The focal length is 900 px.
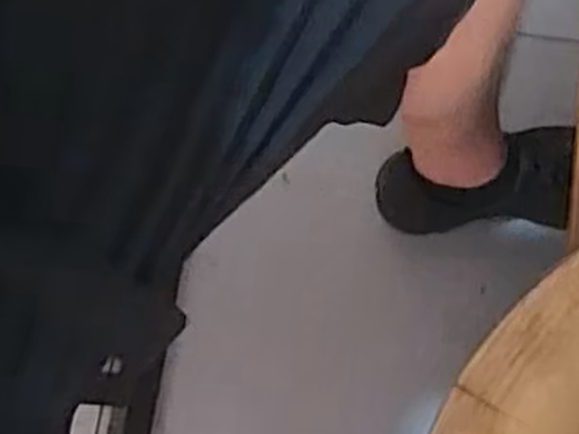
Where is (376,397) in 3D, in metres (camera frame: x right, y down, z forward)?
(0.087, 0.172, 0.873)

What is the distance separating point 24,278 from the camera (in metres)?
0.43

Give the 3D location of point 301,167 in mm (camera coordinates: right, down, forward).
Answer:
(15, -49, 901)

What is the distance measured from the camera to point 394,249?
0.89 m

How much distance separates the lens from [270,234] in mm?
911

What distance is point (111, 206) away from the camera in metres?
0.43

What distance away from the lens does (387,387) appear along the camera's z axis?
873 mm

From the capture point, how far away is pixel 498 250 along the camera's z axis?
0.85 meters

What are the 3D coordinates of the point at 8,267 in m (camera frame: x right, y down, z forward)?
(-0.119, 0.021, 0.429)

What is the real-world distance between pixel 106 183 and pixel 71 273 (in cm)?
4.3

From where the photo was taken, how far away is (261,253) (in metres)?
0.91

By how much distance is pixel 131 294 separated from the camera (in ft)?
1.42

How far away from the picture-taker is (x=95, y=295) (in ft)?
1.42

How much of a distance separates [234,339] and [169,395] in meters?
0.08
